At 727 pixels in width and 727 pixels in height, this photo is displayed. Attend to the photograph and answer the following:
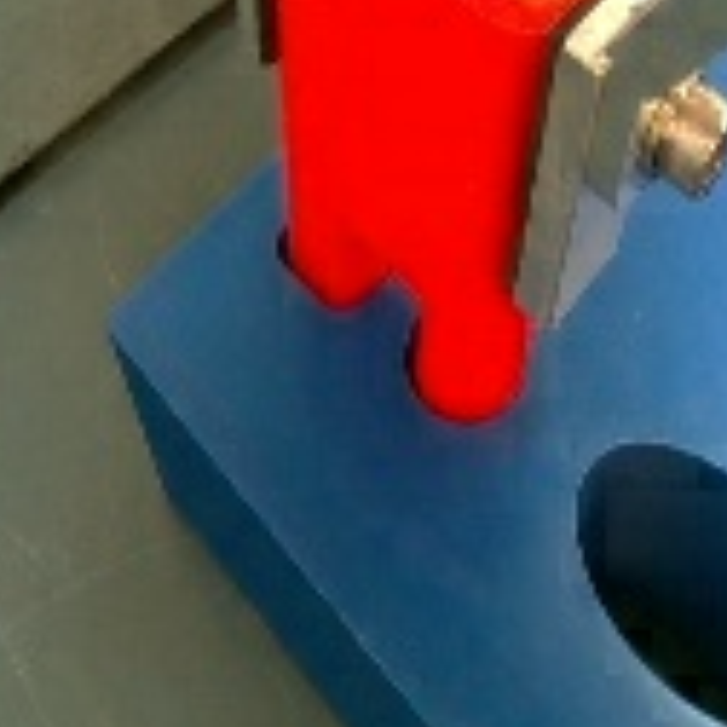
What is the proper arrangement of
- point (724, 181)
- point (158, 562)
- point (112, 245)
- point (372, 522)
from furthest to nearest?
point (112, 245), point (158, 562), point (724, 181), point (372, 522)

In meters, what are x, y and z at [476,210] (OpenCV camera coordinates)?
(0.016, -0.017, 0.132)

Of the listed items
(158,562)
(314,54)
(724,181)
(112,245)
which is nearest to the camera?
(314,54)

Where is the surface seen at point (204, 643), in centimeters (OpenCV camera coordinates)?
(-3.7, 4.9, 21.1)

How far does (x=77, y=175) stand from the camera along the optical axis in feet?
0.92

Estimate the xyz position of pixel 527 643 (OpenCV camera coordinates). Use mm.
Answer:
(28, 36, 155)

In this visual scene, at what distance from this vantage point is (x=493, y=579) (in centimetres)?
16.0

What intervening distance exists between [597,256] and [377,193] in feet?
0.12

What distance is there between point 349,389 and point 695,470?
67mm

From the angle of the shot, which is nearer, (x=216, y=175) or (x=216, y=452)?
(x=216, y=452)

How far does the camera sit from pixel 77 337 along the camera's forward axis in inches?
9.95

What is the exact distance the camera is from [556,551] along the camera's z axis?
0.531ft

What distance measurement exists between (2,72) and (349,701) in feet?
0.59

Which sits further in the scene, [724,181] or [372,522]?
[724,181]

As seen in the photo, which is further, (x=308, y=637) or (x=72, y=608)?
(x=72, y=608)

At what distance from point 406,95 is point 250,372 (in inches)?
2.61

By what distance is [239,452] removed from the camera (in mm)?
174

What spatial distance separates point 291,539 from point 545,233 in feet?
0.22

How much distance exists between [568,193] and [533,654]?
0.06m

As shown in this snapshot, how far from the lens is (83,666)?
0.690 ft

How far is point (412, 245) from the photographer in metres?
0.15

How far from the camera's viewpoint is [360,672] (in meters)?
0.17

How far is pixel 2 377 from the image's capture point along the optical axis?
0.25m
